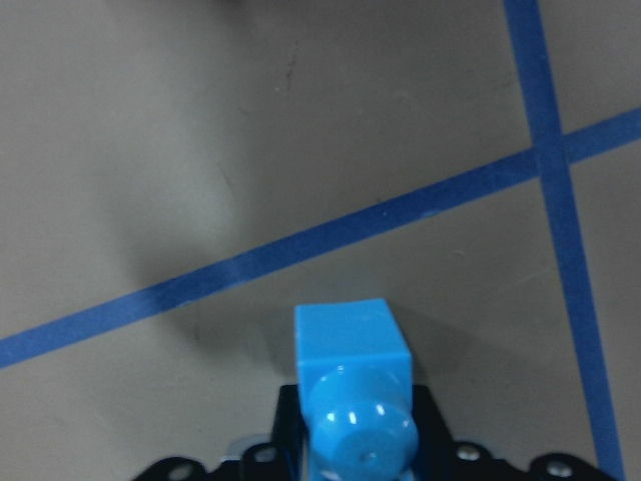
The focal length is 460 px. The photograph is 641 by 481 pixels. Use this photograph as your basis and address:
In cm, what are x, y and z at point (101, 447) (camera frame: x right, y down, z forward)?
(-8.3, 7.7, 17.4)

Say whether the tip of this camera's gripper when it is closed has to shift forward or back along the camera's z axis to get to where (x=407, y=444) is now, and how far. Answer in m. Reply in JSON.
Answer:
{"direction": "back", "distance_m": 0.049}

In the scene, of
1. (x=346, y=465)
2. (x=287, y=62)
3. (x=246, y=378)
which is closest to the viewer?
(x=346, y=465)

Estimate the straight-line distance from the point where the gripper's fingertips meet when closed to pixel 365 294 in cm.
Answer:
4.0

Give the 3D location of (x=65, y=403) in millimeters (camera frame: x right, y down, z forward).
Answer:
(-93, 58, 168)

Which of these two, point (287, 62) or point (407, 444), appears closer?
point (407, 444)

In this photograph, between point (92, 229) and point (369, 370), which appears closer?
point (369, 370)

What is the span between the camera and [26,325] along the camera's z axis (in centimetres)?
15.8

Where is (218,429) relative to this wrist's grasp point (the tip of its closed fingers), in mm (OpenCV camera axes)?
(-51, 13, 14)

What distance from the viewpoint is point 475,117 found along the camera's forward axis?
0.14 meters

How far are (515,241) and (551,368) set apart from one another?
54 millimetres

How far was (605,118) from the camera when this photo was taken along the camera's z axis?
0.15 meters

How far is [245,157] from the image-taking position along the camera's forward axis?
0.477 feet

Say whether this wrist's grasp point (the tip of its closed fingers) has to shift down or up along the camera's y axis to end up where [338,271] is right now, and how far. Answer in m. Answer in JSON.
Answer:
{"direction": "up", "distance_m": 0.048}

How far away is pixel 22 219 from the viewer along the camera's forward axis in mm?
148

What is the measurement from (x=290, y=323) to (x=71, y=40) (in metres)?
0.11

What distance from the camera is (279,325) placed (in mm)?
163

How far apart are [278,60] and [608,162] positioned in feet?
0.36

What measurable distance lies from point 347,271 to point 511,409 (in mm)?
87

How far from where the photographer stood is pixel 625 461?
0.620 ft

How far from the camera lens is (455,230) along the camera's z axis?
0.16 meters

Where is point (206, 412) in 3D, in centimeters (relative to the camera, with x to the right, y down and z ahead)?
(-4.3, 6.3, 17.1)

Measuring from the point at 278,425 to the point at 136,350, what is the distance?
0.216 ft

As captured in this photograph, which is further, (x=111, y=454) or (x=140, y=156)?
(x=111, y=454)

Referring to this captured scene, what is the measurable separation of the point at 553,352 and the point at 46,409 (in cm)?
18.7

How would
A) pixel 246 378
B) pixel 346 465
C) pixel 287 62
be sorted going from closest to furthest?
1. pixel 346 465
2. pixel 287 62
3. pixel 246 378

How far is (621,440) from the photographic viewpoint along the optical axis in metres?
0.19
